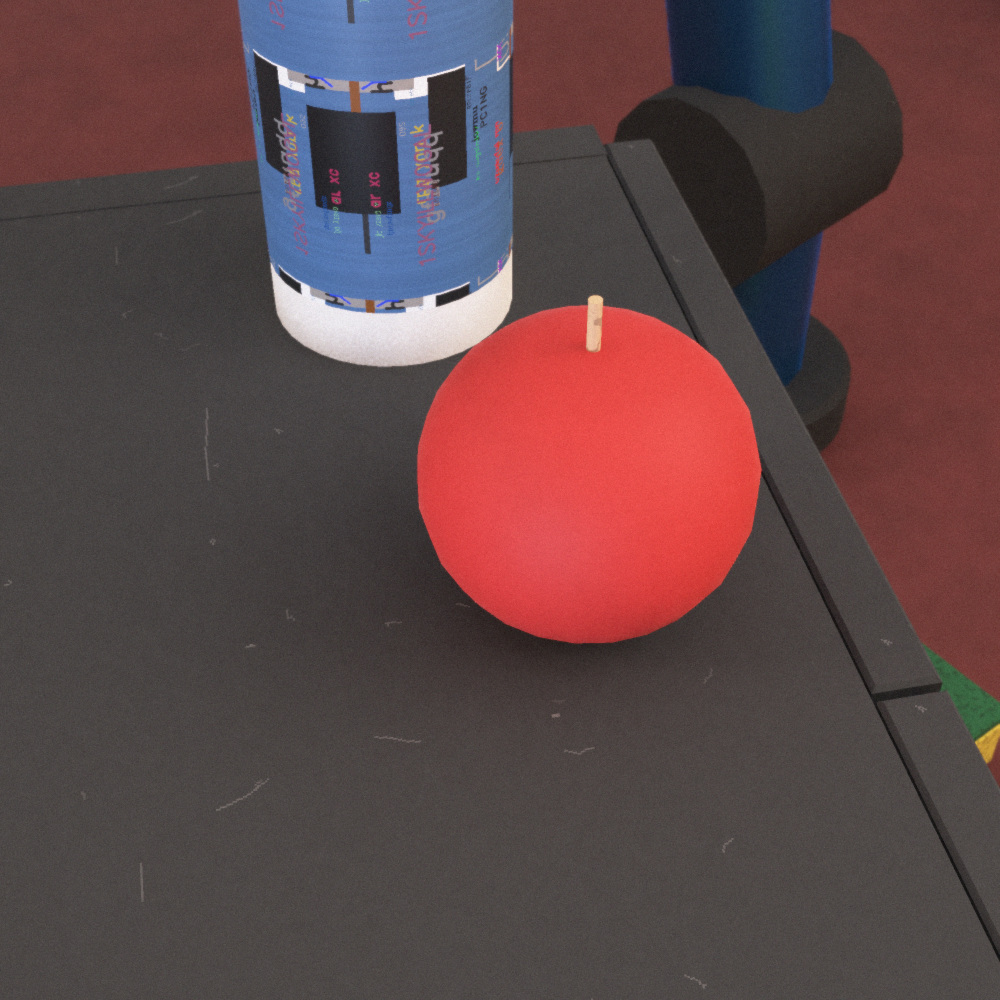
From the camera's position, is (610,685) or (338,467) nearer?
(610,685)

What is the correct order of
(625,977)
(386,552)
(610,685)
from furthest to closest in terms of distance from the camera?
1. (386,552)
2. (610,685)
3. (625,977)

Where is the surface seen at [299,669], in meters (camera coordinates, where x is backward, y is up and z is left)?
(-0.293, -0.032, 0.038)

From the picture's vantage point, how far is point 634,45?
1.182m

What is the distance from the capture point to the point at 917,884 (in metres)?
0.258

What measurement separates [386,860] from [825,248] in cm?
78.4

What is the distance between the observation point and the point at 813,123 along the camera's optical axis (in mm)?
718

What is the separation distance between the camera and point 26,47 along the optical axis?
118.3cm

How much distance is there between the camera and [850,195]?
2.455 ft

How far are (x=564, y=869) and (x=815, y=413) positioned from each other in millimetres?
580

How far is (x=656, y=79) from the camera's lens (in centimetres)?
114.3

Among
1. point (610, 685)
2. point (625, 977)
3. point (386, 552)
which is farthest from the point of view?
point (386, 552)

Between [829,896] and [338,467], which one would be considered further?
[338,467]

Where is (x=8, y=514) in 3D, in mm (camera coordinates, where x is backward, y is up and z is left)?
(-324, -3, 102)

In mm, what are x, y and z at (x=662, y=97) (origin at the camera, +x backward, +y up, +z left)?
(-717, 185, -75)

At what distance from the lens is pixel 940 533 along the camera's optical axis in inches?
31.16

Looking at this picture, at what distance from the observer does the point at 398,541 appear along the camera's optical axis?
318 millimetres

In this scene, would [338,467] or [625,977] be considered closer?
[625,977]

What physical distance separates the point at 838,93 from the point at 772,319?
0.378 feet

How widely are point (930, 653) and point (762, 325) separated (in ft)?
0.633

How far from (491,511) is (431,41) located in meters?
0.103

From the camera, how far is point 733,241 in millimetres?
726

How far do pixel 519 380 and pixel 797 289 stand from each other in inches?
21.29
